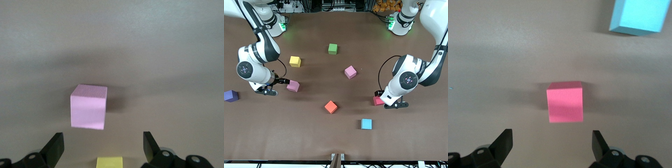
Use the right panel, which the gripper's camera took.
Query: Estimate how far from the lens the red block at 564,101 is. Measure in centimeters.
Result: The depth is 22.8 cm.
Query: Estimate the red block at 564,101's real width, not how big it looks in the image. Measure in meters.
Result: Close to 0.059 m.
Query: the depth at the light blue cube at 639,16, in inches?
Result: That's 7.4 in.
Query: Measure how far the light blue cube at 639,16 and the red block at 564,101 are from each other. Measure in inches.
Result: About 6.6 in.
